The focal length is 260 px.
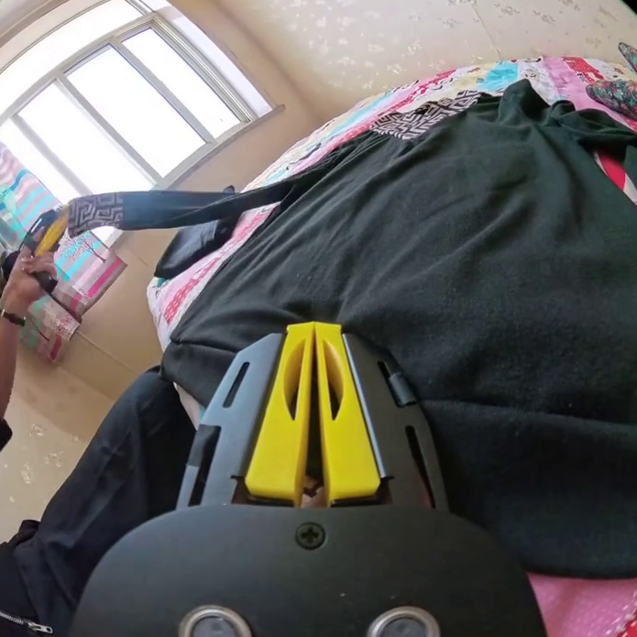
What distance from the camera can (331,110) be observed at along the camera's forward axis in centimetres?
161.8

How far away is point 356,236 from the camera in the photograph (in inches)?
8.18

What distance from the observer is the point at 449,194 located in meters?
0.185

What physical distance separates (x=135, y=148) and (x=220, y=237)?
1.492 meters

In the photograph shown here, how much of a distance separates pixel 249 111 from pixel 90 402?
2.335 metres

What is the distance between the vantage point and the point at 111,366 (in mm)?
1285

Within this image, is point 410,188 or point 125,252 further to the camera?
point 125,252

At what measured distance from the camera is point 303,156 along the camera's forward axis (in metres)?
0.866

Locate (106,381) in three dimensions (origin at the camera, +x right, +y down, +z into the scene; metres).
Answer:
(-1.367, 0.384, 1.280)

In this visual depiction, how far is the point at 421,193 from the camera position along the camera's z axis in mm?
205

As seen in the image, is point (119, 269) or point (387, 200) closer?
point (387, 200)

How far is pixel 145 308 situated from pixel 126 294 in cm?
15.0

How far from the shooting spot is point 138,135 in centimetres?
122.5

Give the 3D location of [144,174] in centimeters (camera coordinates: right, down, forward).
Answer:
(-114.6, -98.5, 133.2)

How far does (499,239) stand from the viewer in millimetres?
122

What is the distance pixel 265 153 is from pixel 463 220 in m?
1.878

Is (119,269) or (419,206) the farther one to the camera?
(119,269)

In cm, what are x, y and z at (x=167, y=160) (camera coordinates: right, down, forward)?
(-103.0, -111.2, 141.2)

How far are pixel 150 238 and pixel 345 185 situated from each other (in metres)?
1.454

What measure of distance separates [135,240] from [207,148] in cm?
79.9

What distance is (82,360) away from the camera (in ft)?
3.784
